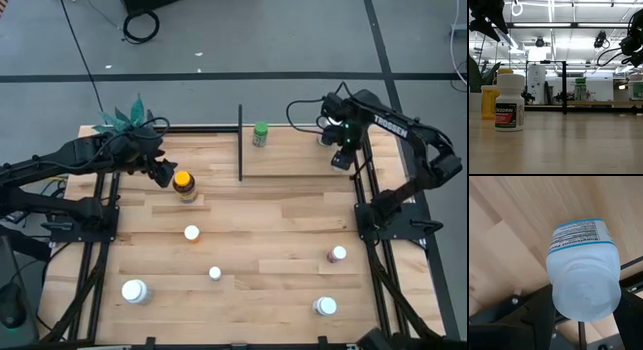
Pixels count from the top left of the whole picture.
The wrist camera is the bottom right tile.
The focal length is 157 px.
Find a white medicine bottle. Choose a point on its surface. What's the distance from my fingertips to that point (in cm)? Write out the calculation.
Where the fingertips would meet: at (586, 290), depth ≈ 10.9 cm
White medicine bottle: at (583, 268), depth ≈ 8.2 cm
Forward = object depth − fingertip depth = 8.2 − 10.9 = -2.7 cm
Right of the fingertips ≈ -0.4 cm
Down from the fingertips ≈ -1.6 cm
Straight-line distance = √(forward² + right² + down²) = √((-2.7)² + (-0.4)² + (-1.6)²) = 3.2 cm
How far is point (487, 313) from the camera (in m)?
0.268
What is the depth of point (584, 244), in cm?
10.1
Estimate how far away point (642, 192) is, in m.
0.145
